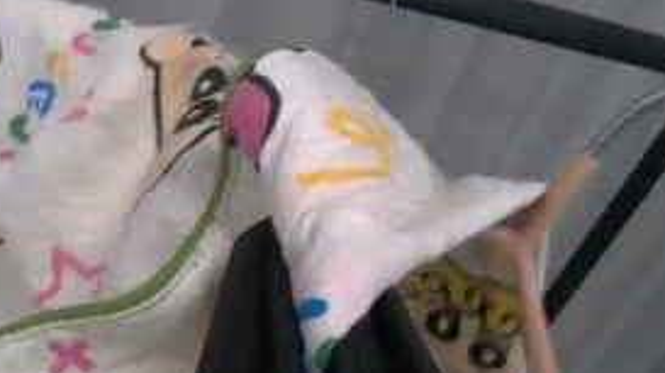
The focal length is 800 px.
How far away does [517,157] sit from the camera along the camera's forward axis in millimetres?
1466

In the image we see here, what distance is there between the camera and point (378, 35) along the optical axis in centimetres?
123.4

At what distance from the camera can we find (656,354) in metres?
1.866

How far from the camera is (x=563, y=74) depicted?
4.533ft

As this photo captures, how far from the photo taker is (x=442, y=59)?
129.1cm

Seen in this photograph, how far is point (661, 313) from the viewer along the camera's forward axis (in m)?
1.771

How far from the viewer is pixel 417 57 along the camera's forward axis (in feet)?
4.185

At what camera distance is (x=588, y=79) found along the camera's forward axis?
1.405 metres
